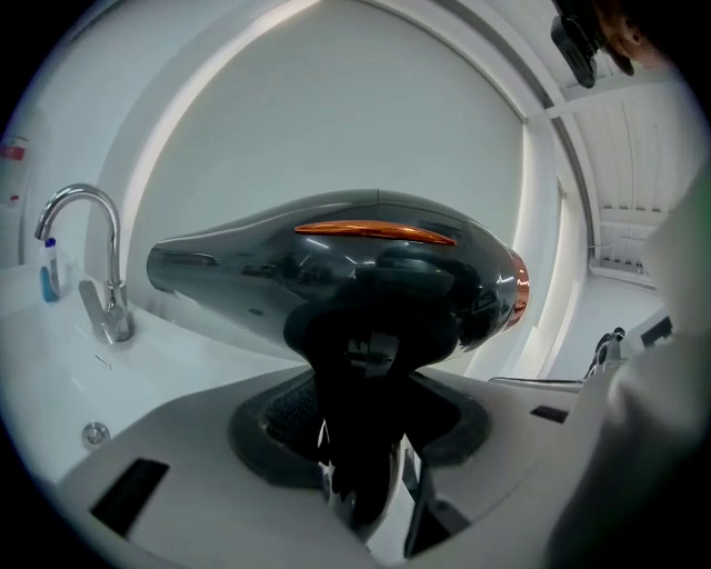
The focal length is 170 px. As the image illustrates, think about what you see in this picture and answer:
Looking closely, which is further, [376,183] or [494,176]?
[494,176]

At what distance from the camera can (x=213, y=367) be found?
37.4 centimetres

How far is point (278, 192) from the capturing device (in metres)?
0.35

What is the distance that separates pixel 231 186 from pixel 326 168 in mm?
238

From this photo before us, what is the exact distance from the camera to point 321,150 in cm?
36.0

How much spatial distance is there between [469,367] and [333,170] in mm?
1080

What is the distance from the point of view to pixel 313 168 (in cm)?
36.5

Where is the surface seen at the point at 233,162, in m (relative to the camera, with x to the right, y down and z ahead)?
(-0.301, -0.296, 0.303)

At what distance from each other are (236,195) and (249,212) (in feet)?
0.20

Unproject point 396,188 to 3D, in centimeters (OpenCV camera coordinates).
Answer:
(11.2, -27.2, 43.7)

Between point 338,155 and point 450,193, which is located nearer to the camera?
point 338,155

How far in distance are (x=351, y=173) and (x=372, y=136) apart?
0.473ft

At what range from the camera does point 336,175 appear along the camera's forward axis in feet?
1.26

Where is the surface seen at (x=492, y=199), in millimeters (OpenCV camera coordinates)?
(593, -366, 569)

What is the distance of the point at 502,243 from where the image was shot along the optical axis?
0.64 m

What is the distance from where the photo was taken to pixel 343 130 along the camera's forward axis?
36.1cm

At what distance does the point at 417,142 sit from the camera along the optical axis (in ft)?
1.40

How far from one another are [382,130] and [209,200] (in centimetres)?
50.6

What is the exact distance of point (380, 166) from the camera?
1.347ft

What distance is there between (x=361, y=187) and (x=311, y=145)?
17.2cm

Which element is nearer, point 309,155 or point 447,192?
point 309,155
